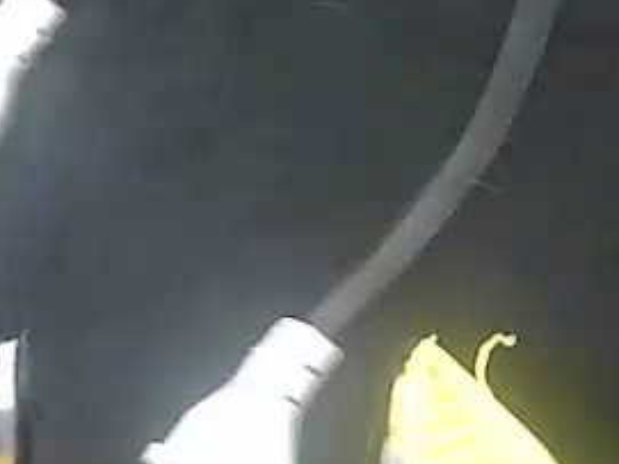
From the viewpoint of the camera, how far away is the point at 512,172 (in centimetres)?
21.1

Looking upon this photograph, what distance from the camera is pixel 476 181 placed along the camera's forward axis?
21.0 cm

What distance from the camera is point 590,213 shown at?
0.693 feet

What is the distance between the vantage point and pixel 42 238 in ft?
0.66

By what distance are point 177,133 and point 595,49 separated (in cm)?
8.3

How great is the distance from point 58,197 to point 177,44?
3.9 cm

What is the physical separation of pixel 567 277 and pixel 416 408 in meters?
0.10

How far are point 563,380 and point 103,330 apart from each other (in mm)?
86

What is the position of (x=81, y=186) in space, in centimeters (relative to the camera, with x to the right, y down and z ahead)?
(-4.5, -0.9, 20.2)

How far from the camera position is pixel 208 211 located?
204 mm

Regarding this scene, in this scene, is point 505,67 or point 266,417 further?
point 505,67

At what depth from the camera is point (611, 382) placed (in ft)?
0.68

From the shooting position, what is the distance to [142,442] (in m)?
0.20

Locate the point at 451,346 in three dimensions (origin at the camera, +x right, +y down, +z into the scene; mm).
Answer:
(26, 21, 204)

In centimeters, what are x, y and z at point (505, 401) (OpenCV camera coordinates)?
(3.6, 3.1, 20.4)

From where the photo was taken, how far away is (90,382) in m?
0.20

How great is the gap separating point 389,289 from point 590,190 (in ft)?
0.14

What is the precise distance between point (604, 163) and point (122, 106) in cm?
9.4

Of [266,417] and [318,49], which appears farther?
[318,49]

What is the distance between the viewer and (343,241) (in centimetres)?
20.5
